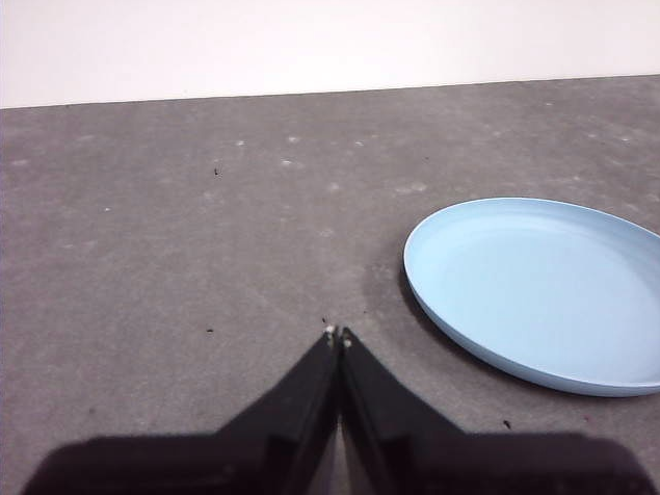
the surface at (99, 188) rearward offset from the surface at (297, 235):
3 inches
which farther the surface at (379, 249) vs the surface at (192, 113):
the surface at (192, 113)
farther item, the surface at (342, 246) vs the surface at (198, 59):
the surface at (198, 59)
the surface at (96, 17) depth:
26 inches
line length the surface at (99, 188) to the surface at (192, 113):
10 inches
Distance (the surface at (198, 59), the surface at (96, 17)):
6 inches
